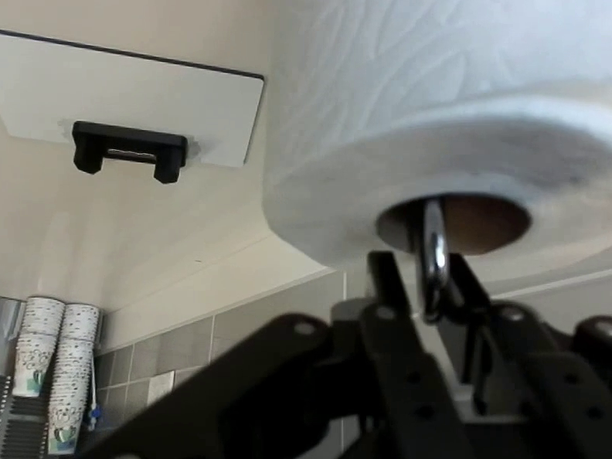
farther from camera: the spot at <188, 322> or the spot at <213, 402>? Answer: The spot at <188, 322>
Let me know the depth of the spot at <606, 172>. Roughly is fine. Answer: Roughly 5 inches
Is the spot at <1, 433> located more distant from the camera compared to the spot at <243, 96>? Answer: Yes
